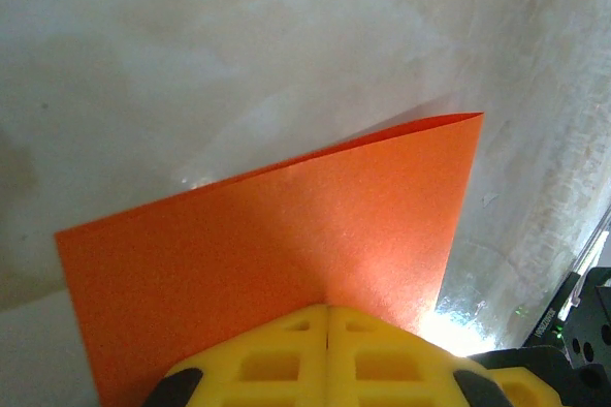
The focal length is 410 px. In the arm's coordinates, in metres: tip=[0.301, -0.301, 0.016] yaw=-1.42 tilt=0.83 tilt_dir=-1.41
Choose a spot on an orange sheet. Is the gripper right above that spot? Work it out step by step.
Orange sheet: pixel (347, 223)
Going straight down, the gripper lands at: (320, 321)
Gap right in the picture ≈ 0.005 m
Gap up in the picture ≈ 0.027 m
Picture right, in the arm's axes = (cos(yaw), sin(yaw)) = (cos(-1.42), sin(-1.42)) = (0.150, -0.989)
Picture up, in the arm's axes = (-sin(yaw), cos(yaw)) = (0.989, 0.150)
Move = gap right · picture right + gap up · picture up = 0.005 · (0.150, -0.989) + 0.027 · (0.989, 0.150) = (0.027, -0.001) m
Target = tip + move = (0.301, -0.301) + (0.027, -0.001) = (0.328, -0.302) m
Distance to move = √(0.027² + (-0.001)²) = 0.027 m
Lined up (within 0.02 m)? 0.027 ≥ 0.02, so no
